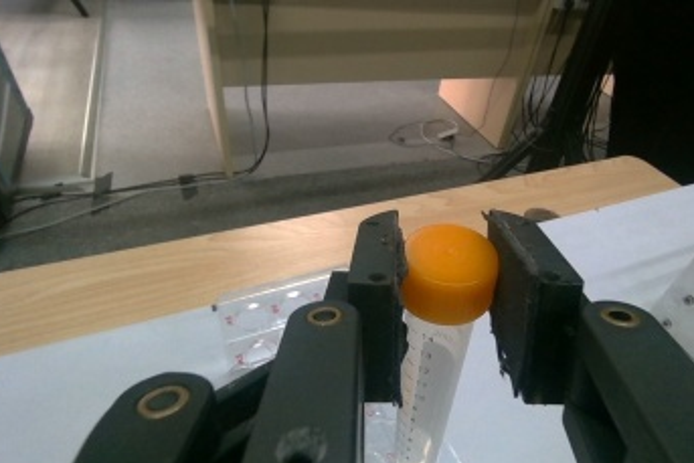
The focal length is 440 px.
> The orange cap near column 450, row 280 — how wide is it in reality? Measure in inches.
About 0.7 inches
